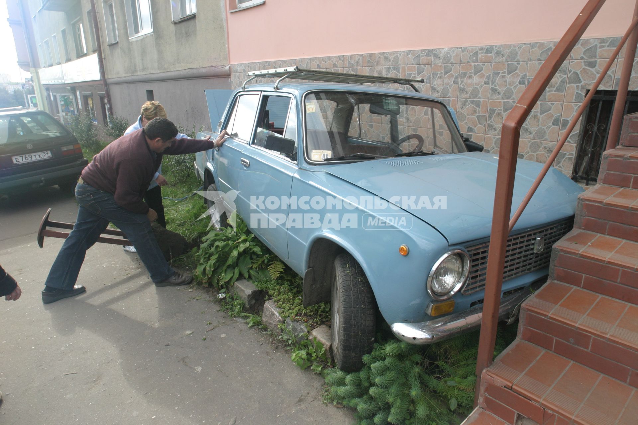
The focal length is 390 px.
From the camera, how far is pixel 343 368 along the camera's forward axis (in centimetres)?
257

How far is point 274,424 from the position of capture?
94.3 inches

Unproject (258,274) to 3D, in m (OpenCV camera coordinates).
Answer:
(-0.59, 0.61, 3.80)

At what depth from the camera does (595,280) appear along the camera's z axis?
7.34 ft

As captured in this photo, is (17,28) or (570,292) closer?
(570,292)

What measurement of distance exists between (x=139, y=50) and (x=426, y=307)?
14720mm

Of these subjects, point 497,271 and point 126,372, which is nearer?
point 497,271

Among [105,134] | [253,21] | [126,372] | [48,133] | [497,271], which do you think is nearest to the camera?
[497,271]

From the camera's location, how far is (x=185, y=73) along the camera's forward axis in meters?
11.1

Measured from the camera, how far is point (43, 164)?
684 centimetres

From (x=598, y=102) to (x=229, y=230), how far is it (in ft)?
13.9

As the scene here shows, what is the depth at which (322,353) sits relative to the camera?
285 centimetres

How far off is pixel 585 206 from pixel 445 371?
4.60 ft

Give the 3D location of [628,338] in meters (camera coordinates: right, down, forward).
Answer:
(1.47, 0.60, 1.86)

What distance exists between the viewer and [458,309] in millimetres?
2189

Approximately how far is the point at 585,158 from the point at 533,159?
523 mm

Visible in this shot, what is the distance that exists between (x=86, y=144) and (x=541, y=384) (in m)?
14.2

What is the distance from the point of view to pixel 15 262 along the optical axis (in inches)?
188

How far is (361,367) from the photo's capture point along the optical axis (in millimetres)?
2553

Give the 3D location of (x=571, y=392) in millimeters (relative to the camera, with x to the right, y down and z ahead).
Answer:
(1163, 830, 1800)

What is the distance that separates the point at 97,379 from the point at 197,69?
959cm

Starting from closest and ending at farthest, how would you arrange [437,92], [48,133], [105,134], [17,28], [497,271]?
[497,271] < [437,92] < [48,133] < [105,134] < [17,28]
